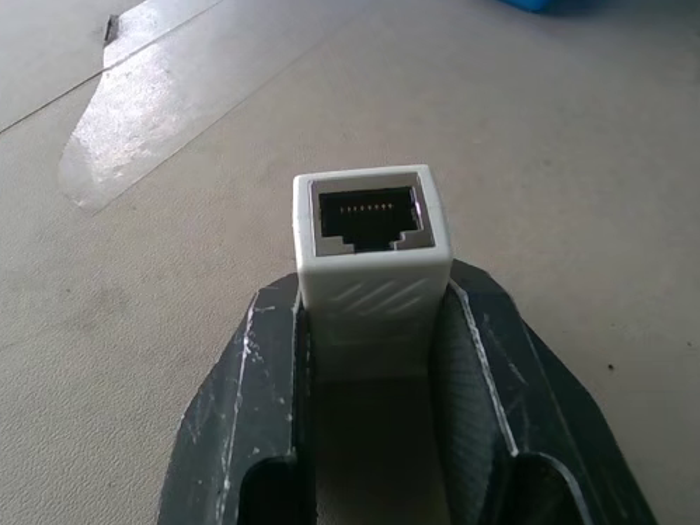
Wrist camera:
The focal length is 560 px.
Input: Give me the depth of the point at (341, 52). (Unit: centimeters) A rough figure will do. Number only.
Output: 16
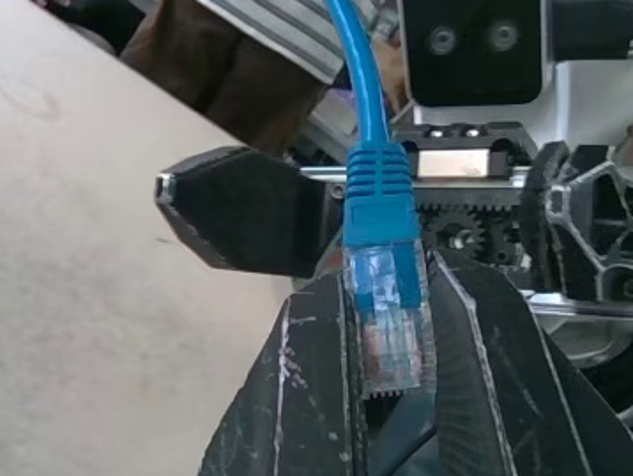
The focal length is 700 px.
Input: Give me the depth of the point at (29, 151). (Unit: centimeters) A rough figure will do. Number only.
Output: 41
